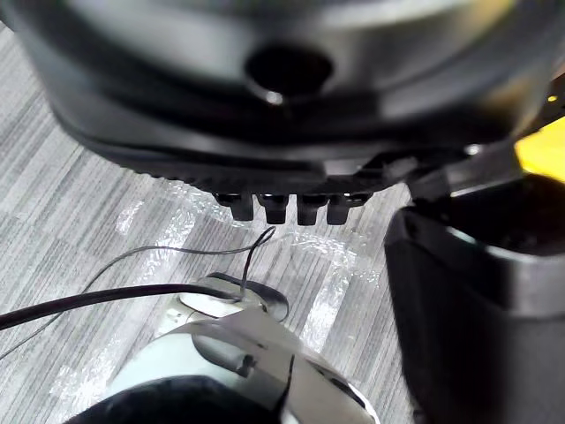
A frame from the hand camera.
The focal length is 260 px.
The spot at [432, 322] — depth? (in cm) 6.1 centimeters
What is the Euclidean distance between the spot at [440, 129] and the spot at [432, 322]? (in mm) 43 millimeters
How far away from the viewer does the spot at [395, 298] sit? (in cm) 7.1 centimeters
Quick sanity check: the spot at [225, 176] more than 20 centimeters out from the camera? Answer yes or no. no
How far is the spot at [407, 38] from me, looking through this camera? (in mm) 42 millimeters
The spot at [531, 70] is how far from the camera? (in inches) 1.8 inches
